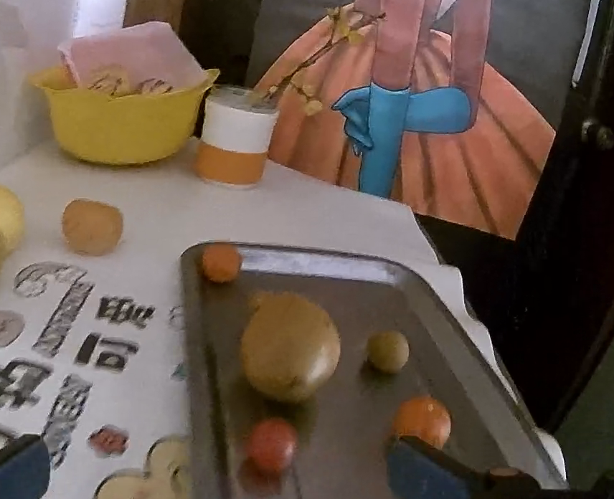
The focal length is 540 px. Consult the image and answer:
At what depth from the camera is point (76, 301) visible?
0.32m

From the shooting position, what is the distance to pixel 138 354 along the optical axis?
0.965 ft

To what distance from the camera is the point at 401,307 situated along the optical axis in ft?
1.41

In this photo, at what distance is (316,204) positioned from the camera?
62.1 centimetres

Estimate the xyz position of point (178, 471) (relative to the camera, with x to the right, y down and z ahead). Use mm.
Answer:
(-57, 102, 224)

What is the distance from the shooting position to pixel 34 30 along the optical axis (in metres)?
0.51

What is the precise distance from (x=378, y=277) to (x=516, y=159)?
2.165ft

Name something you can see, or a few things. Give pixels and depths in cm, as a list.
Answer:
- orange-and-white cup (237,144): 57.4 cm
- yellow bowl (122,126): 51.8 cm

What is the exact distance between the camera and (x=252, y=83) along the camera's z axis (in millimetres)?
902

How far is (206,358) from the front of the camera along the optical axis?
0.955 ft

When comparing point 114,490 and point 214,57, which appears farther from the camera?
point 214,57

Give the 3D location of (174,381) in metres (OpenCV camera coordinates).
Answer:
(-0.073, 0.073, 0.282)

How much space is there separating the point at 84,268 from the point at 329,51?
66.3cm

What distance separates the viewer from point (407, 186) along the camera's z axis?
99.1 centimetres

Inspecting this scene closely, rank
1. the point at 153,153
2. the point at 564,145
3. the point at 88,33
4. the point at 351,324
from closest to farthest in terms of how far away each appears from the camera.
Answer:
the point at 351,324
the point at 153,153
the point at 88,33
the point at 564,145

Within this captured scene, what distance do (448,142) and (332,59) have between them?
260mm

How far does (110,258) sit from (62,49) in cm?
26.0
